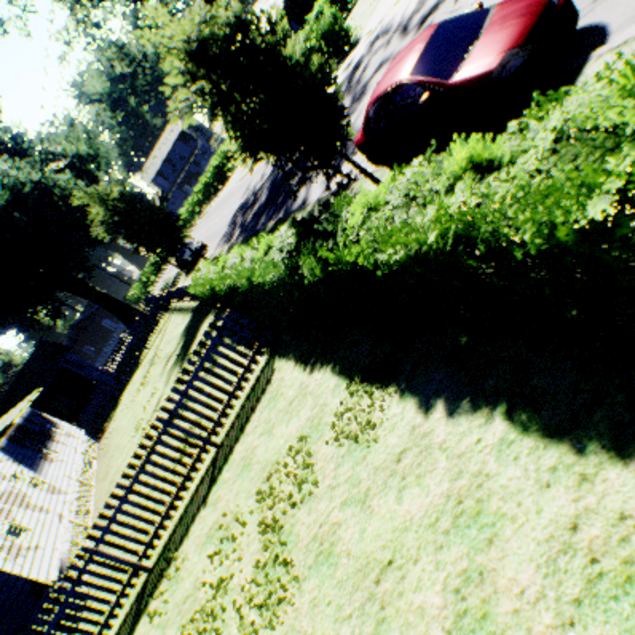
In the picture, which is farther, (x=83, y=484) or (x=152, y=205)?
(x=152, y=205)

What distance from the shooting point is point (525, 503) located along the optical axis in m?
4.28

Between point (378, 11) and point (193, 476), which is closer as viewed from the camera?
point (193, 476)

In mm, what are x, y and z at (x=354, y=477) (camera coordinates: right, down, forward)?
(514, 2141, 6669)

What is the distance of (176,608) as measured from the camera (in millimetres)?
9276

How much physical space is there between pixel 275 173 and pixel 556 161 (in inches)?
1043

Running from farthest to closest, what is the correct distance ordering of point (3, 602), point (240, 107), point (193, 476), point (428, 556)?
point (3, 602), point (193, 476), point (240, 107), point (428, 556)

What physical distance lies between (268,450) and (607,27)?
28.4 ft

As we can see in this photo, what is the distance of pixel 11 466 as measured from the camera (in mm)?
21469

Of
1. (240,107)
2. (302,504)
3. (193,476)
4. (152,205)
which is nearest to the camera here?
(302,504)

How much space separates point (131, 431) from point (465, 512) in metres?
22.0

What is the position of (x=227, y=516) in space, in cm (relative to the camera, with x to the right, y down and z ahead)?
(-167, 376, 954)

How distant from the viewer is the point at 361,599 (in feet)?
17.6

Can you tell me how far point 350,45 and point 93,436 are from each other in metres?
28.5

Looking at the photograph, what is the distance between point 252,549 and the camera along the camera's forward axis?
8.00m

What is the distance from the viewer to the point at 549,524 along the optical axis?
3992 millimetres

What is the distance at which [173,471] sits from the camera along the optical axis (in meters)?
11.9

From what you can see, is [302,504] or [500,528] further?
[302,504]

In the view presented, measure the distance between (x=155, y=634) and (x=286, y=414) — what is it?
15.6 feet

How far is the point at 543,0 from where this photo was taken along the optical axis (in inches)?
298

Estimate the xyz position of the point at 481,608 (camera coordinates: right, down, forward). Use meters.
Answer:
(1.38, 2.44, 4.10)

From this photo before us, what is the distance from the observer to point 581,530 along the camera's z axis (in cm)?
375

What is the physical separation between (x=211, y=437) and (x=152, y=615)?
3773 millimetres
